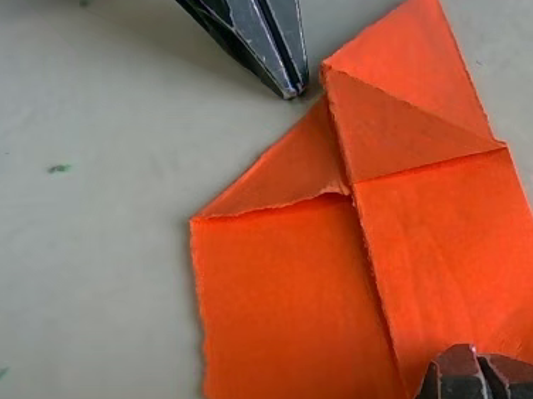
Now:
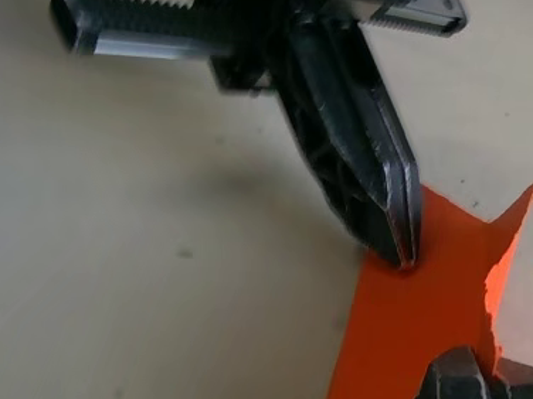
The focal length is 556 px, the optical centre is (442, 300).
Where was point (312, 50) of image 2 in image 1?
out of view
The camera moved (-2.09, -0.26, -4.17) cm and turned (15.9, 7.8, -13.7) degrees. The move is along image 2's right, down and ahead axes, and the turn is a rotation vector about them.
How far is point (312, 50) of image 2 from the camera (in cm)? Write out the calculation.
Match in image 1: out of view, so can't triangulate
Depth ≈ 15.8 cm
